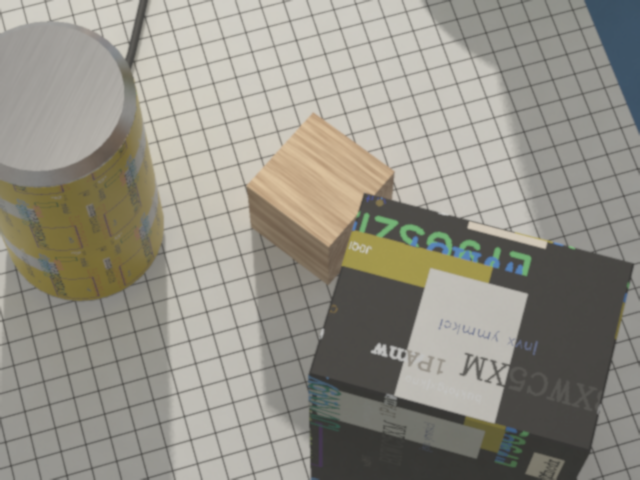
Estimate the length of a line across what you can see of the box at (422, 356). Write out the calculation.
Physical size ≈ 8.9 cm
Opposite edges: (321, 331), (601, 402)
Apparent size = √((601 - 321)² + (402 - 331)²) = 289 px
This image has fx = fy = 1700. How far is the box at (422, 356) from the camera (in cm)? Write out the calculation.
Depth = focal length · physical size / apparent size = 1700 · 8.9 / 289 = 52.4 cm
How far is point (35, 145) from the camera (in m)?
0.594
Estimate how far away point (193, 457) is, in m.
0.676
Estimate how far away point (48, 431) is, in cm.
68.0
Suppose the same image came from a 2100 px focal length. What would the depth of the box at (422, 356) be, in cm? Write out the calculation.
Depth = focal length · physical size / apparent size = 2100 · 8.9 / 289 = 64.7 cm
